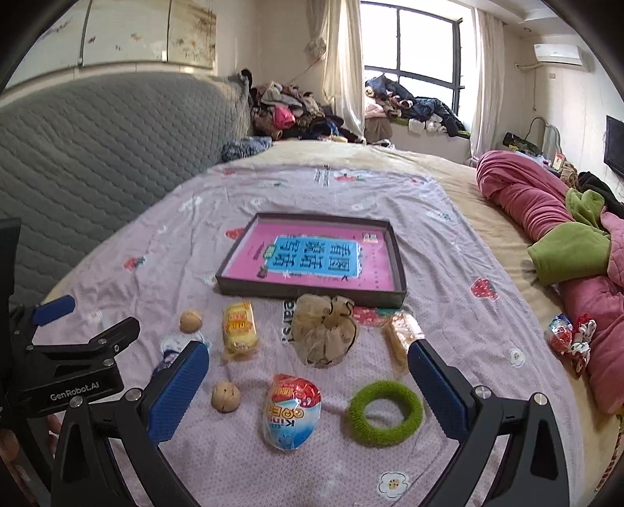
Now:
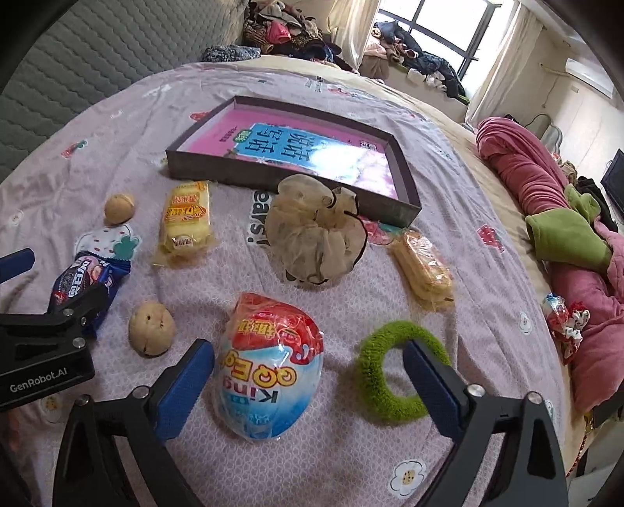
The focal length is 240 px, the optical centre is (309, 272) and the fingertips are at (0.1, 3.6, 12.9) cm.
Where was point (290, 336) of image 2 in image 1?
[300, 394]
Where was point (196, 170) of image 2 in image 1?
[240, 289]
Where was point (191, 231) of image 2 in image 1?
[245, 339]
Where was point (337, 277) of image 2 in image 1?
[339, 358]
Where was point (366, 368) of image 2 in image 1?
[352, 411]
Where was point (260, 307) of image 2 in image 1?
[285, 381]
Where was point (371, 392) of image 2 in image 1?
[359, 426]
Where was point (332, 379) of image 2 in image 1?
[337, 419]
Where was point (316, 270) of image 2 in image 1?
[323, 356]
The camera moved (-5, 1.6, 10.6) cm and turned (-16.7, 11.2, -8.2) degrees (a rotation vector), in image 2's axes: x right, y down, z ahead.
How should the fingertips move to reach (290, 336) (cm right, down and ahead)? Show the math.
Match in image 1: (300, 394)
Lens distortion: too large to triangulate
Depth by eye ≈ 10.2 cm
Right of the camera = (x - centre x) * depth / focal length = (290 - 309) * 10.2 / 240 = -0.8 cm
Down from the camera = (y - centre y) * depth / focal length = (336 - 272) * 10.2 / 240 = 2.7 cm
Offset = (right, down, depth) - fingertips = (-0.8, 2.7, 10.2) - (0.1, 3.6, 12.9) = (-0.9, -0.9, -2.7) cm
Between the fingers? maybe
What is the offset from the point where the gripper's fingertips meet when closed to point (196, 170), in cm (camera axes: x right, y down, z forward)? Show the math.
Match in image 1: (240, 289)
Lens distortion: too large to triangulate
Depth by eye ≈ 22.6 cm
Right of the camera ≈ -12.5 cm
Down from the camera ≈ -11.3 cm
Offset = (right, down, depth) - fingertips = (-12.5, -11.3, 22.6) - (0.1, 3.6, 12.9) = (-12.6, -14.9, 9.7) cm
Between the fingers? no
